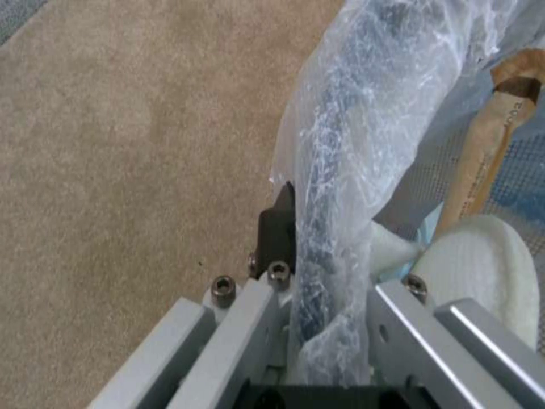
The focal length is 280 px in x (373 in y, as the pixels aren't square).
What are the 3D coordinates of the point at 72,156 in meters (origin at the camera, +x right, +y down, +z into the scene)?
(-0.276, -0.051, 0.383)

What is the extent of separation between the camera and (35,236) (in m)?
0.338

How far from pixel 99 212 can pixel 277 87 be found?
0.329 meters

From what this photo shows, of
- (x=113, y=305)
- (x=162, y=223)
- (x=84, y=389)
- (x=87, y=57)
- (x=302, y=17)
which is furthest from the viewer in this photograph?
(x=302, y=17)

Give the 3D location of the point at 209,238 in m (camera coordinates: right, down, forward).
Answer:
(-0.086, 0.034, 0.384)

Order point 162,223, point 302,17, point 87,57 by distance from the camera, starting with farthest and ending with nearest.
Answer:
point 302,17 > point 87,57 > point 162,223

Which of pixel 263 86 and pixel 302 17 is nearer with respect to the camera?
pixel 263 86

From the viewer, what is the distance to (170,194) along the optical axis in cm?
39.5

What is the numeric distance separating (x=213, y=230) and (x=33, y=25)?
394mm

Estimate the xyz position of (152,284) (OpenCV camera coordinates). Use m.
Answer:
(-0.149, 0.075, 0.348)

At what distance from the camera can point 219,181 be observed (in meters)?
0.419

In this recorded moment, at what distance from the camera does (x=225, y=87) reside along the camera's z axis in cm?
48.5

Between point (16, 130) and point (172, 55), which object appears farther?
point (172, 55)

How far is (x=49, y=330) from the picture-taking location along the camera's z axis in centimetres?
30.7

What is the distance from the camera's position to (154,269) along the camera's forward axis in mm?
355

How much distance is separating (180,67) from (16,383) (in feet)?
1.272

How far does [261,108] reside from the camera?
485mm

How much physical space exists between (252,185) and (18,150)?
1.047ft

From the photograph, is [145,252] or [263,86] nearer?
[145,252]

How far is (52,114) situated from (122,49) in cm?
13.7

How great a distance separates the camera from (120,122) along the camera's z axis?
0.417 metres

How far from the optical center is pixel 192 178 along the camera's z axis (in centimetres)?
41.1

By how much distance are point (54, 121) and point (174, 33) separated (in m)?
0.227
